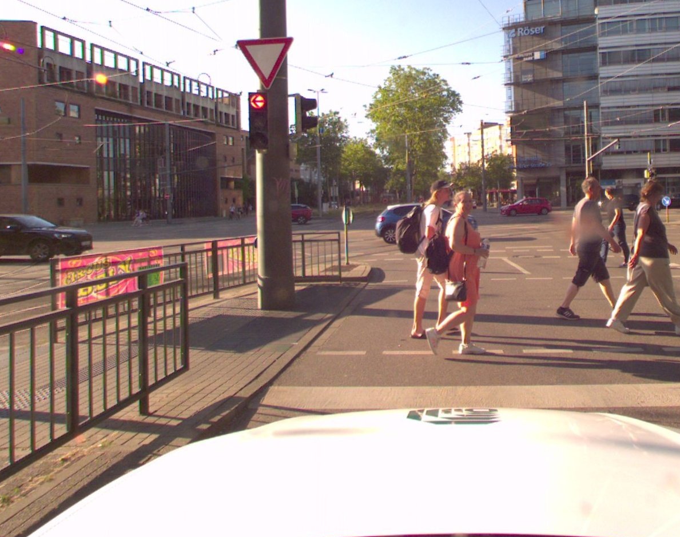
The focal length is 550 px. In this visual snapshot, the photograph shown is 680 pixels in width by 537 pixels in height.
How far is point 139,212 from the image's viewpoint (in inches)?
2473

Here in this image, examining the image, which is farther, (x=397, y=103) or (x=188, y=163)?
(x=188, y=163)

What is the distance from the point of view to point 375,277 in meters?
11.6

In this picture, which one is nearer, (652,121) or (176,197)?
(652,121)

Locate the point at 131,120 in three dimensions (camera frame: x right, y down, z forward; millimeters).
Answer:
(-25143, -18534, 73557)

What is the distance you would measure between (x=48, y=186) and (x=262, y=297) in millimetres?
59136

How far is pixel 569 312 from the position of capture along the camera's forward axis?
6.82 metres

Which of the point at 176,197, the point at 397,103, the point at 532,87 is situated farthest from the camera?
the point at 176,197

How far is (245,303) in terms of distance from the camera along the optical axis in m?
9.05

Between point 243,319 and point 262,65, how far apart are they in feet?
11.7

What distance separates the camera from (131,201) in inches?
2758

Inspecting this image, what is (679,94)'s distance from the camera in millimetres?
51453

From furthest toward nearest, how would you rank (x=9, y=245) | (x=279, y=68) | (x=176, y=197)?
1. (x=176, y=197)
2. (x=9, y=245)
3. (x=279, y=68)

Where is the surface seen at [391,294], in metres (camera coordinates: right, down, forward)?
(0.91, 0.41, 9.26)

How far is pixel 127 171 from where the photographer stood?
6990 cm

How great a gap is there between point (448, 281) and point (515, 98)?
203 ft

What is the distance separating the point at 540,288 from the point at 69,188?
63391 mm

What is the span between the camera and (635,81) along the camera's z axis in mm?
52900

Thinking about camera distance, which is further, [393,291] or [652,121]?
[652,121]

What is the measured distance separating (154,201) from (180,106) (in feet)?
52.9

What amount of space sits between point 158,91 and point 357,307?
7549cm

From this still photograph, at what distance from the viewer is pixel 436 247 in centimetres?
544

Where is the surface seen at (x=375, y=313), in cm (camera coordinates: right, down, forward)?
(55, 60, 785)
